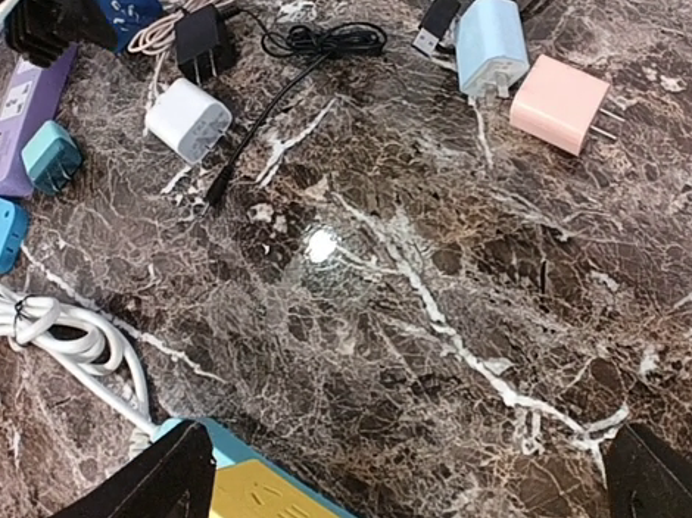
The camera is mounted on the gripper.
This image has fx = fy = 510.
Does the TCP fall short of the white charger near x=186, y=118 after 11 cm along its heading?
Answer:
yes
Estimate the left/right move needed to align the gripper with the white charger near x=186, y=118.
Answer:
14.0 cm left
